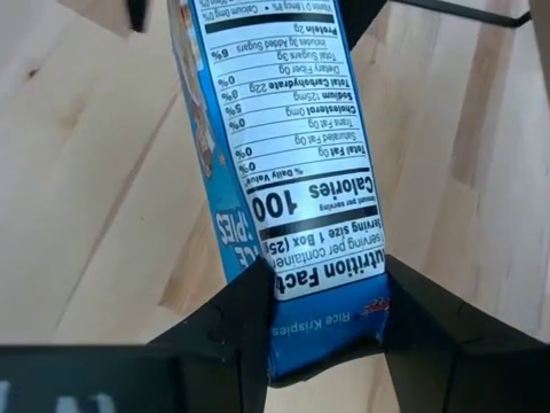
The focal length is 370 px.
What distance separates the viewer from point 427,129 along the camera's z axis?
12.36 inches

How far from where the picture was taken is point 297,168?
8.9 centimetres

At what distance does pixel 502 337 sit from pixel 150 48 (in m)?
0.254

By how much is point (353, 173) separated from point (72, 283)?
18.2 centimetres

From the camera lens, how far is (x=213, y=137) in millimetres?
93

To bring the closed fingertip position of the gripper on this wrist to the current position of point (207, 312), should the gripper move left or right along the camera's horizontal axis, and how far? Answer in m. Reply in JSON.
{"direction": "left", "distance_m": 0.026}

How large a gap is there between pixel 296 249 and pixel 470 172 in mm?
289

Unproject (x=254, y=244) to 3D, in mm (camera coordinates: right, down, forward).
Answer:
(-5, 9, 91)

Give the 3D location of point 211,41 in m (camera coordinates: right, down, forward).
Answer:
(-0.015, -0.040, 0.091)

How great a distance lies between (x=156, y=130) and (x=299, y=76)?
6.59 inches

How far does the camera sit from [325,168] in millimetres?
90

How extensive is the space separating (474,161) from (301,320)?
0.300 meters

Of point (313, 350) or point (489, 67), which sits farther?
point (489, 67)

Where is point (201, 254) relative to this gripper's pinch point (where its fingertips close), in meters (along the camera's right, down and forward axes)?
(-0.060, 0.011, 0.125)

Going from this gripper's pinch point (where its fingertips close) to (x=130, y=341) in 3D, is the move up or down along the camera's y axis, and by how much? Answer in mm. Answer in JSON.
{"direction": "down", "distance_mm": 57}

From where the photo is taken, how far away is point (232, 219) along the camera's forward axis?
97mm

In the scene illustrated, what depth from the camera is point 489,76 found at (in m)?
0.348

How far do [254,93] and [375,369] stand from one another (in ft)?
0.759

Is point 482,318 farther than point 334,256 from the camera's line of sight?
No

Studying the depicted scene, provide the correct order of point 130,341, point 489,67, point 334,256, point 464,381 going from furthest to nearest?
point 489,67
point 130,341
point 334,256
point 464,381

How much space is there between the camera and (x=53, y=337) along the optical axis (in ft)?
0.658

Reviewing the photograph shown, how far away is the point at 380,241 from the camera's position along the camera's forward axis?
0.304ft

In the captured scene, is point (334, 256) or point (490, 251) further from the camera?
point (490, 251)

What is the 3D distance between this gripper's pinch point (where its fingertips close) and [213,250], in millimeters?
139

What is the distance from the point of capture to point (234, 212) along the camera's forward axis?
0.095m

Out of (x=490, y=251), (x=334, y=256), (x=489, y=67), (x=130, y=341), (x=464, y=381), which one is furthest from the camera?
(x=489, y=67)

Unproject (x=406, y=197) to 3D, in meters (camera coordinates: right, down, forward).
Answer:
(0.104, -0.007, 0.293)
